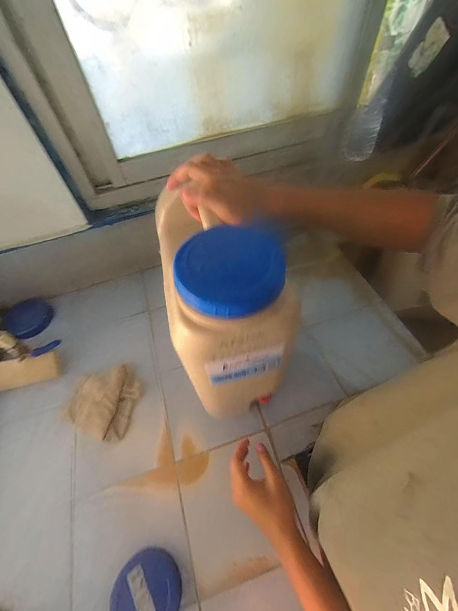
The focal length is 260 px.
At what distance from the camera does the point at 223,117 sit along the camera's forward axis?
2.216 ft

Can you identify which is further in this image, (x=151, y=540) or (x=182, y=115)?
(x=182, y=115)

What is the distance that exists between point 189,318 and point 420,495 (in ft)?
0.87

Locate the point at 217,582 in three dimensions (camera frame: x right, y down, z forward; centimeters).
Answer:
(-2.0, 46.0, 43.6)

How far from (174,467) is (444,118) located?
3.593 ft

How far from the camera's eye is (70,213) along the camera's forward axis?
661 mm

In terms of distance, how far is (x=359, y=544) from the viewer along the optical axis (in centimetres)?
27.2

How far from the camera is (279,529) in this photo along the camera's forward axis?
14.50 inches

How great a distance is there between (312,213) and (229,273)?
191mm

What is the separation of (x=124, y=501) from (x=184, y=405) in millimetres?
203

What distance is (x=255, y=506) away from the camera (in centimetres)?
38.7

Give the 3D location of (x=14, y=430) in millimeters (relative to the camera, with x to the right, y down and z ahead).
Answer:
(-476, 278, 583)

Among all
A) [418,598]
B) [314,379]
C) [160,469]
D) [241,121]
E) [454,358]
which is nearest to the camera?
[418,598]

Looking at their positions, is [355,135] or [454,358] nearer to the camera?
[454,358]

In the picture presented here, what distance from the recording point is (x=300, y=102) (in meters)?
0.71

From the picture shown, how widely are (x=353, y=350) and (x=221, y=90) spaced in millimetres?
711

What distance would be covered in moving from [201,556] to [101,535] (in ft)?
0.59

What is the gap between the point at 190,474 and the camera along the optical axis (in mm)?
519

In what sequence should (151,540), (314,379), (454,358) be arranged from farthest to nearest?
(314,379)
(151,540)
(454,358)

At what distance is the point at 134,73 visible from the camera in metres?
0.55

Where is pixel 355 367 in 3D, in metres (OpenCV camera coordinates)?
(0.306, 0.149, 0.635)

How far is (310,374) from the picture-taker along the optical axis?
622 millimetres

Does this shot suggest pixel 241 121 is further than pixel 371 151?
No
